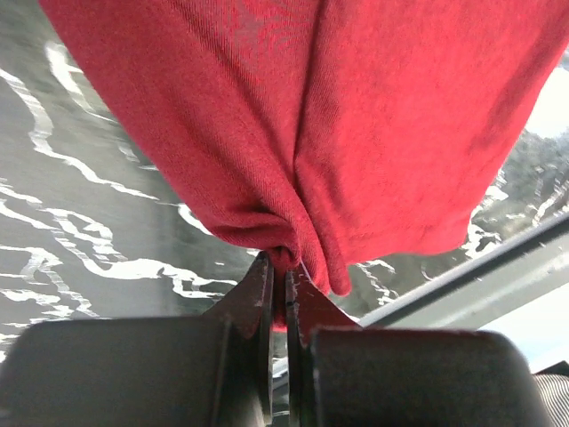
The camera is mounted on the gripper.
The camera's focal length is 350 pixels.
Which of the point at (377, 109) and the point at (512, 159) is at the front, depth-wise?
The point at (377, 109).
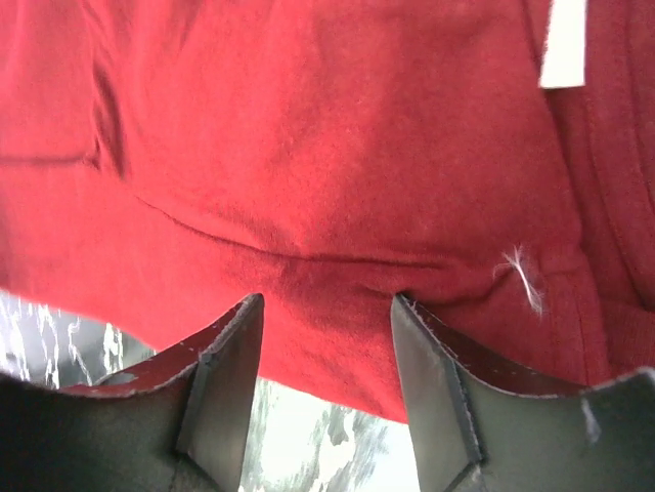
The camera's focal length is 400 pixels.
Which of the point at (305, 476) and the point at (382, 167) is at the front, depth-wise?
The point at (382, 167).
